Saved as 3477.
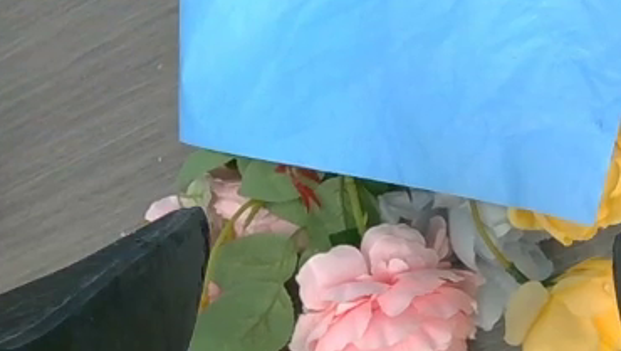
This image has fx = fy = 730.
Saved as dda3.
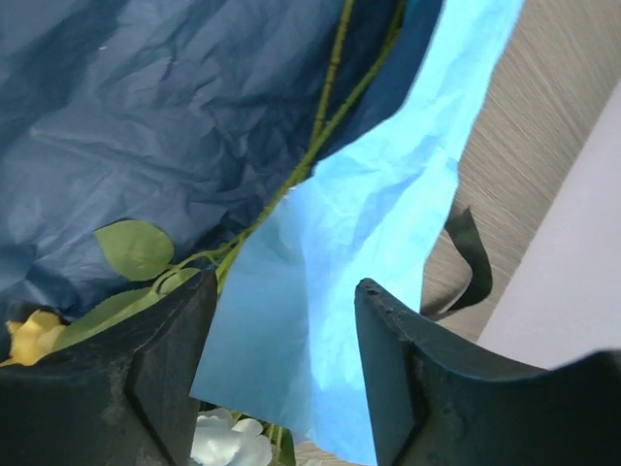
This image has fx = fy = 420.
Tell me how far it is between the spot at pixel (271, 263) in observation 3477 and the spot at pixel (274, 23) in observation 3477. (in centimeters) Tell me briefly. About 10.5 cm, straight-line.
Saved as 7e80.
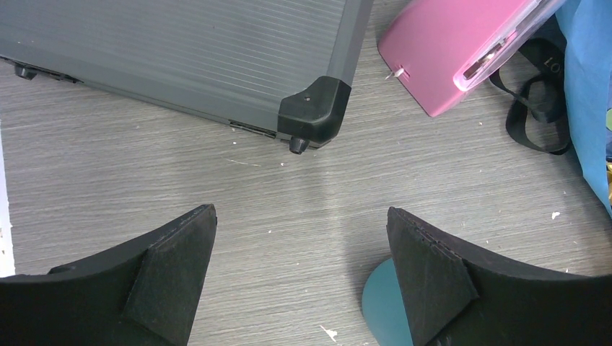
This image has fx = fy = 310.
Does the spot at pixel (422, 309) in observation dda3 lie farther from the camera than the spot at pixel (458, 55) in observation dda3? Yes
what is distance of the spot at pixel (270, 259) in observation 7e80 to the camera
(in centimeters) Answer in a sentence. It's roughly 33.4 cm from the lens.
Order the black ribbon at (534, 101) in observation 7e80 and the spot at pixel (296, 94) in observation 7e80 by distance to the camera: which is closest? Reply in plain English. The spot at pixel (296, 94) in observation 7e80, by the look of it.
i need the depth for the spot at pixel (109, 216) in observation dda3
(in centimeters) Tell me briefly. Looks like 21.4 cm.
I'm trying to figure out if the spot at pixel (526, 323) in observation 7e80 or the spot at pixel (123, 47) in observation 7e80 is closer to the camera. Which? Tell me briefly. Should be the spot at pixel (526, 323) in observation 7e80.
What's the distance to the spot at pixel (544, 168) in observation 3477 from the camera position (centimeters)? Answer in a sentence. The depth is 21.8 cm.
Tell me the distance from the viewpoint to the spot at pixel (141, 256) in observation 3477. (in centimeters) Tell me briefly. 12.7 cm from the camera.
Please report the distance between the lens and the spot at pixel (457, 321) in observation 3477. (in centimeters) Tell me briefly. Roughly 26.9 cm from the viewpoint.
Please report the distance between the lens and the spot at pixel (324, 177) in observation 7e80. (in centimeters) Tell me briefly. Approximately 33.9 cm.
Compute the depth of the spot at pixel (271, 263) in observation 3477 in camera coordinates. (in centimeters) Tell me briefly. 30.0 cm or so.
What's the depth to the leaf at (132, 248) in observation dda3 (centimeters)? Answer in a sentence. That's 22.6 cm.
